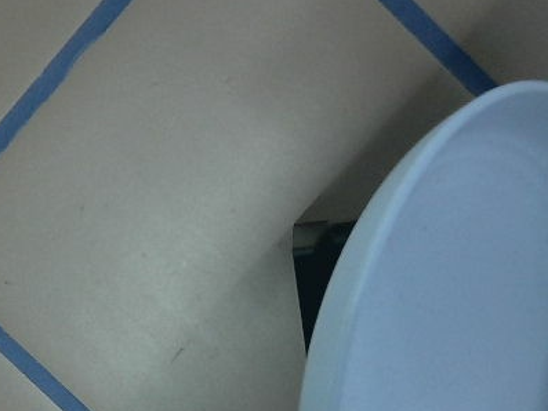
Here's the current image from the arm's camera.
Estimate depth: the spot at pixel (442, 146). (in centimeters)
20
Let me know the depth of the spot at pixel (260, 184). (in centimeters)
29
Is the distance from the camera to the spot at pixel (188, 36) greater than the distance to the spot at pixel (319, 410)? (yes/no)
Yes.
